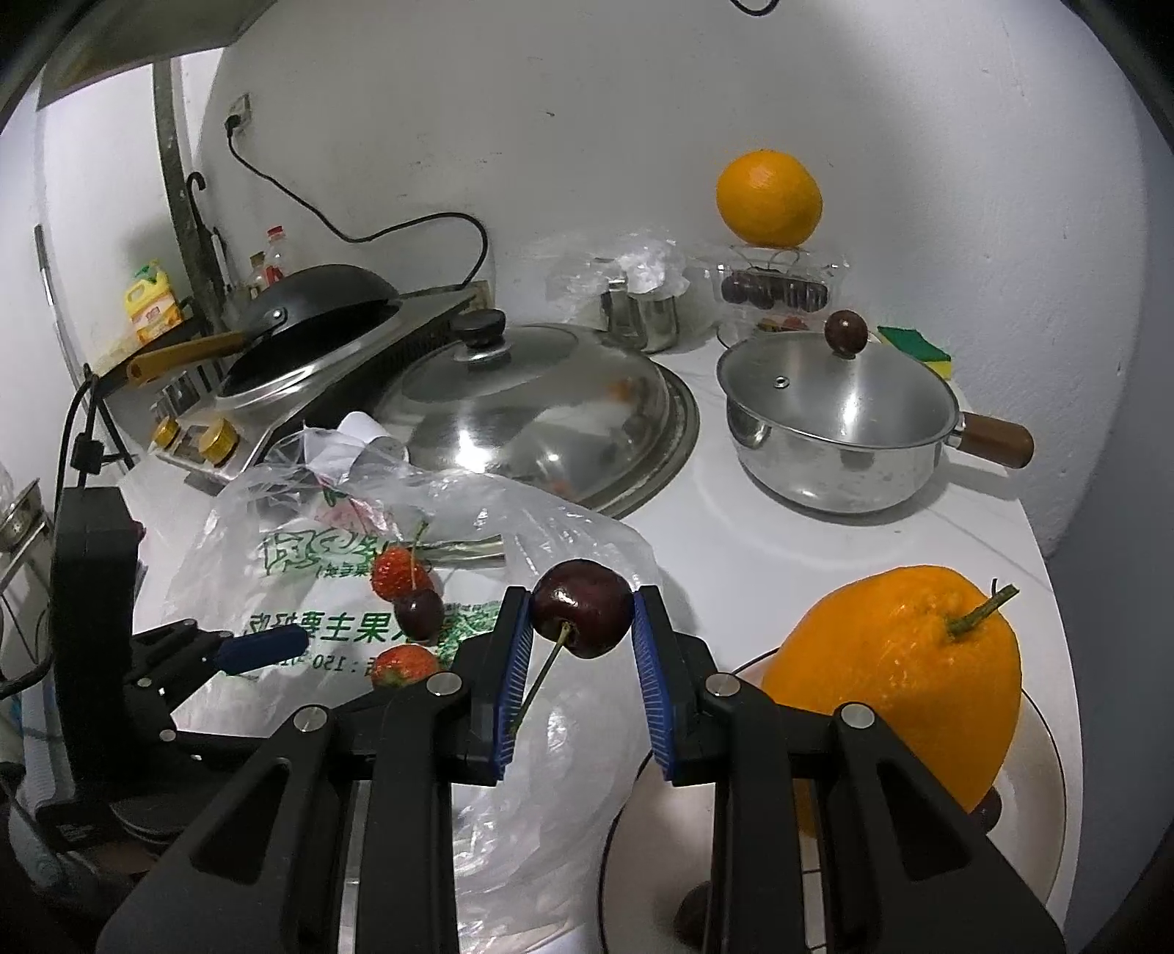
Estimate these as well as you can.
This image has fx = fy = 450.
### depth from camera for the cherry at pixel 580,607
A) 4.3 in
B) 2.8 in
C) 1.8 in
A

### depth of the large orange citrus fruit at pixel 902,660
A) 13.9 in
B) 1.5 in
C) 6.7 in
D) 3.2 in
D

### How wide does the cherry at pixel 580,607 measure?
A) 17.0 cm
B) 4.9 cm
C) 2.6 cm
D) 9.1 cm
C

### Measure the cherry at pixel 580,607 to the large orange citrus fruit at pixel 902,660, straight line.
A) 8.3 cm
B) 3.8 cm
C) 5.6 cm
A

